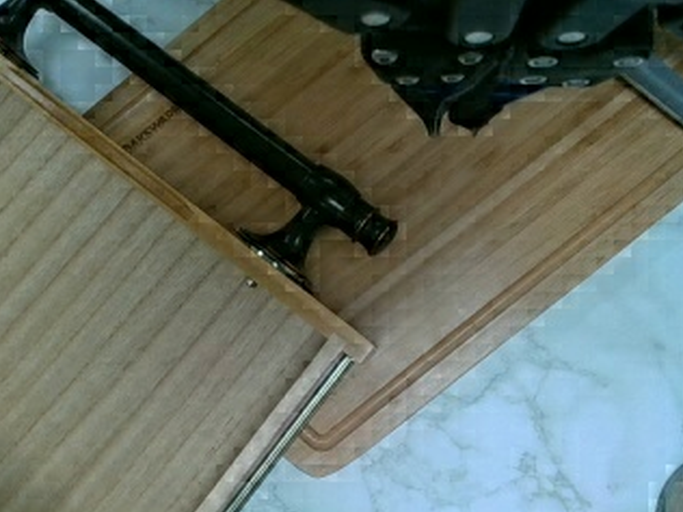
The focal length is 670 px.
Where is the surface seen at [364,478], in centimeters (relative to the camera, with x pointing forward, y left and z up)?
(42.6, -1.4, -14.1)

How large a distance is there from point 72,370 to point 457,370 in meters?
0.244

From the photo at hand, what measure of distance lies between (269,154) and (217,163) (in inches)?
3.18

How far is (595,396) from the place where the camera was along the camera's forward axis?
41.6 centimetres

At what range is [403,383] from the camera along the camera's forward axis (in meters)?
0.416

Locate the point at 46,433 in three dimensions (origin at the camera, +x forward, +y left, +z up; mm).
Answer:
(419, 187, -112)

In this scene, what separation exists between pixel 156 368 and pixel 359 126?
0.204m

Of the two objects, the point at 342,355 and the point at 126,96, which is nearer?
the point at 342,355

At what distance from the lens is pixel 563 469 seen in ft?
1.354

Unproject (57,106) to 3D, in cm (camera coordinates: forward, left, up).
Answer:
(36.3, 15.6, 8.2)

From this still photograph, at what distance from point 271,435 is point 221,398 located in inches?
3.78

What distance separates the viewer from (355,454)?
0.416m

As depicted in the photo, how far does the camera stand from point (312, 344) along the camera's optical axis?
0.415 meters

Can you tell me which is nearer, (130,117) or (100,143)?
(100,143)

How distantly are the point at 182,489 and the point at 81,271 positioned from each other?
0.154 meters

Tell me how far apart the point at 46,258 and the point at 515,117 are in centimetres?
31.9

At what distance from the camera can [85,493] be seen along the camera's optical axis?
0.413 metres

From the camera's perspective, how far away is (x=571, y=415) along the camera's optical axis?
41.6 centimetres

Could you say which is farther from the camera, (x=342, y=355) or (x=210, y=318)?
(x=210, y=318)

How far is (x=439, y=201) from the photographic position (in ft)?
1.406

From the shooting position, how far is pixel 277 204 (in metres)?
0.437
